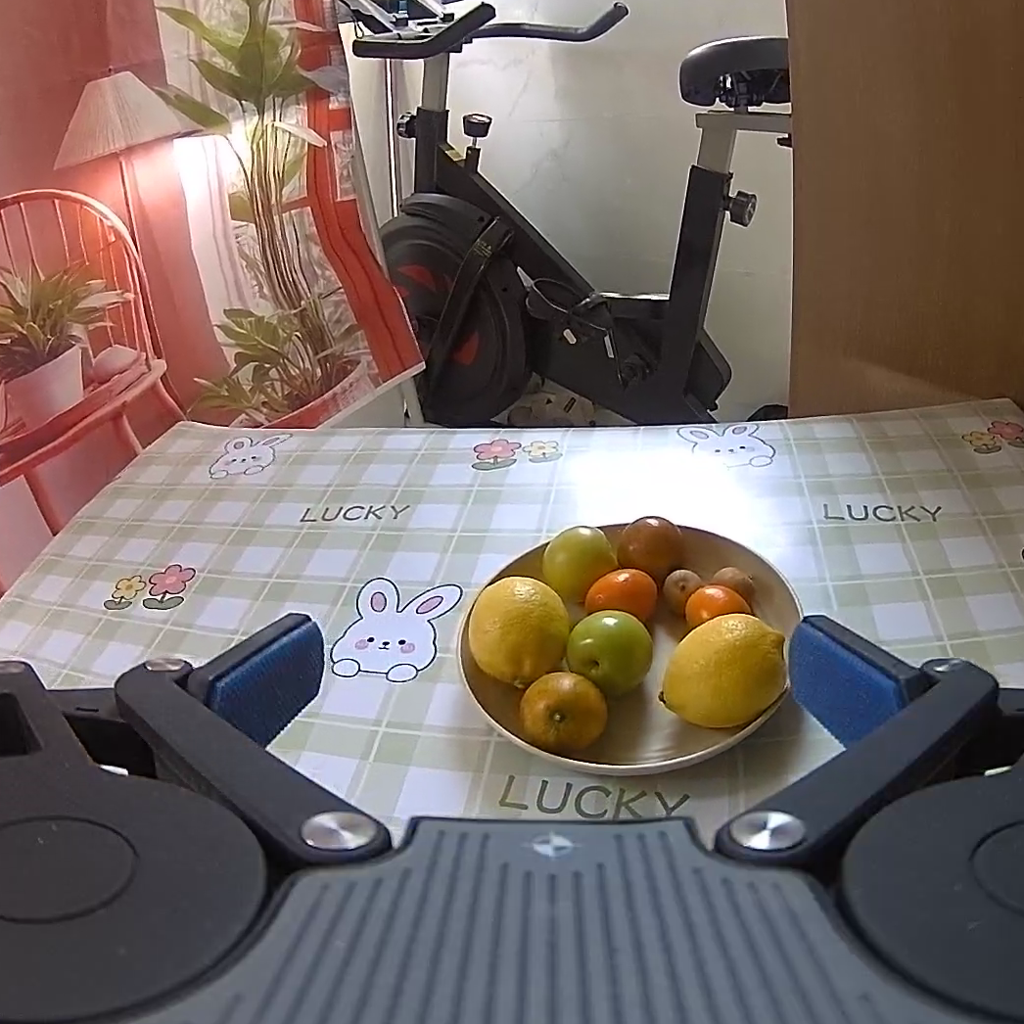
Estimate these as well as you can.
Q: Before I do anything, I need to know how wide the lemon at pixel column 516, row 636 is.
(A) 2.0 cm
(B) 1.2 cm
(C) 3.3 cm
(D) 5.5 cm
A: D
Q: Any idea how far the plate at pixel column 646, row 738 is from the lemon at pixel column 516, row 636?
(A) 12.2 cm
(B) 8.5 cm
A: B
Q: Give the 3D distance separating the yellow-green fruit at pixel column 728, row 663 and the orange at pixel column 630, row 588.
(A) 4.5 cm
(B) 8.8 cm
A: B
